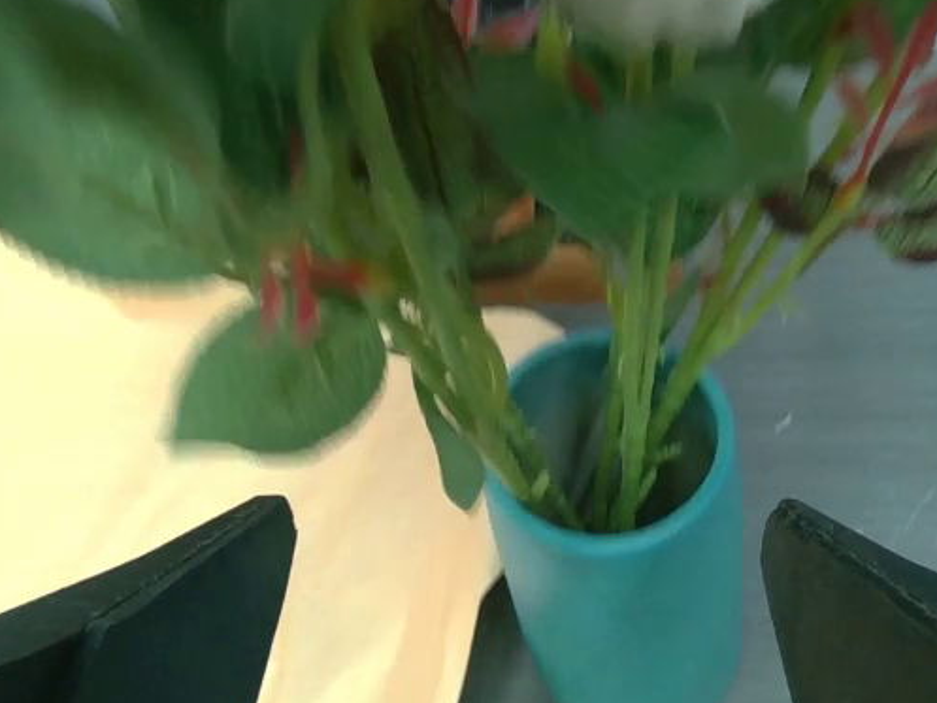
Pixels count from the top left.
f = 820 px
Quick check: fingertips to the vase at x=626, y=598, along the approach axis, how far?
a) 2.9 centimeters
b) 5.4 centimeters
a
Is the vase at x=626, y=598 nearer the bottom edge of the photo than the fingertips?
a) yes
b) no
a
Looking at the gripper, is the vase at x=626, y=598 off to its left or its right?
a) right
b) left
a
